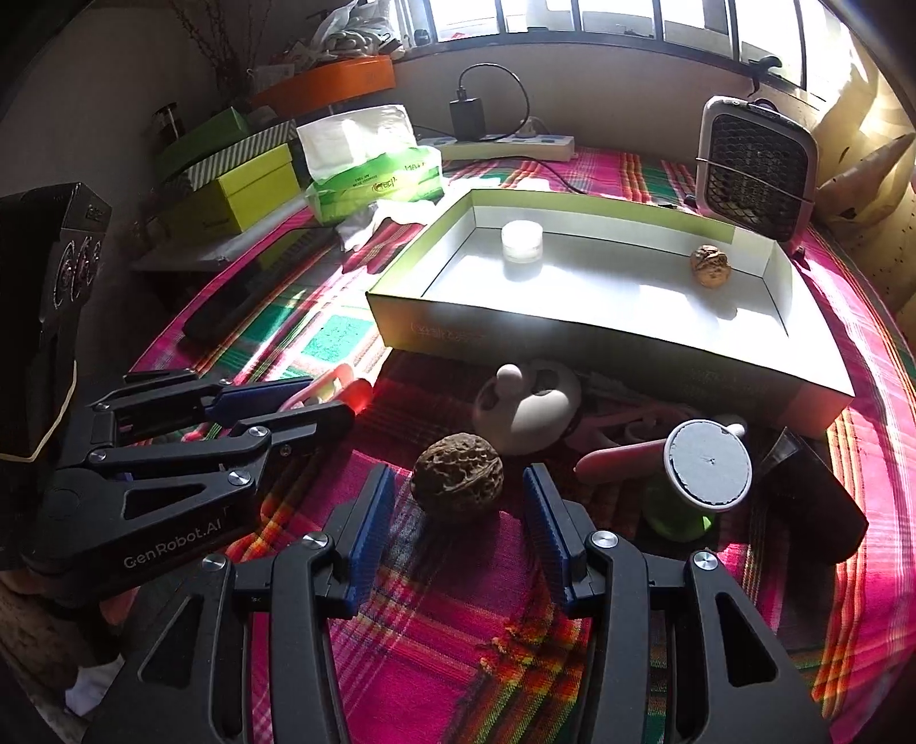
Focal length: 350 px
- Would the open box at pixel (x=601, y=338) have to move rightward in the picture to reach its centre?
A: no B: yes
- A
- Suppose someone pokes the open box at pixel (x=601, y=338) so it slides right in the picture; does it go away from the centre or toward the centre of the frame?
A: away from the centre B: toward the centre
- A
